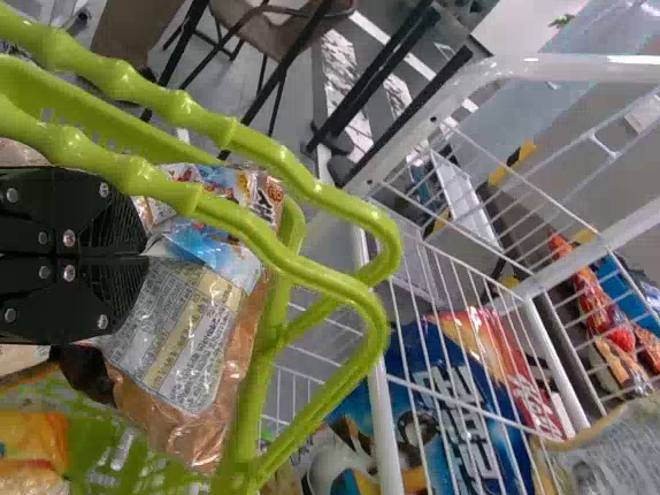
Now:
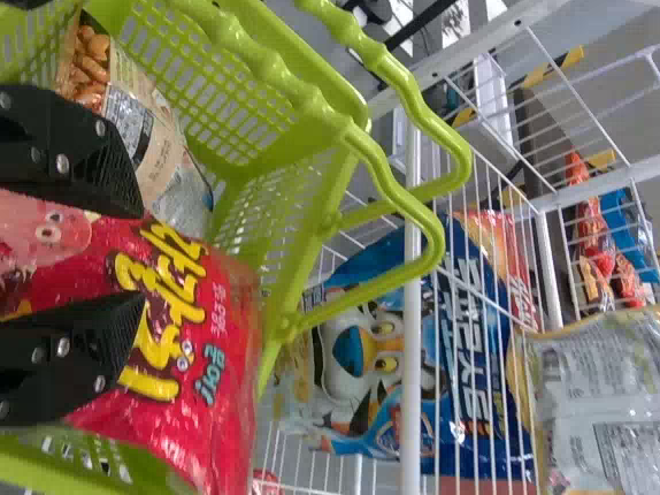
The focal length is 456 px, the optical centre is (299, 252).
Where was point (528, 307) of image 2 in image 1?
[541, 410]
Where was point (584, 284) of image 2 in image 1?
[609, 366]
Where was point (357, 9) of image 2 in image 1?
[320, 146]
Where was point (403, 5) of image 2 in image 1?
[362, 136]
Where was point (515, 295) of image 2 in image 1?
[522, 397]
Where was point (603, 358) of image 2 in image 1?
[644, 462]
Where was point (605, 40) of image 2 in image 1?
[550, 132]
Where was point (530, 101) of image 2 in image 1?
[497, 195]
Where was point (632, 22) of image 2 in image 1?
[568, 113]
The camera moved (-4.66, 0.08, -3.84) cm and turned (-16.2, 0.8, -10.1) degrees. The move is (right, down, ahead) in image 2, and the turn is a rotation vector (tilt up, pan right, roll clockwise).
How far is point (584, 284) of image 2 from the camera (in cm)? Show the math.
Same point in image 1: (609, 366)
Lens distortion: small
With the camera's turn undone = (609, 366) rotated by (16.2, -0.8, 10.1) degrees = (574, 284)
Parallax in x = 574 − 584 = -10 px
Pixels from centre = 574 − 299 = 275 px
Depth = (focal length × move right − pixels from centre × move ahead) / parallax = (456 × (-4.66) − 275 × (-3.84)) / (-10) = (-2124.96 − (-1056)) / (-10) = -1068.96 / (-10) = 106.9 cm
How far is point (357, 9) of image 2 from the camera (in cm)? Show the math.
Same point in image 1: (320, 146)
Lens distortion: small
With the camera's turn undone = (320, 146) rotated by (16.2, -0.8, 10.1) degrees = (348, 3)
Parallax in x = 348 − 357 = -9 px, too small to triangulate
Depth by eye ≈ 241.8 cm
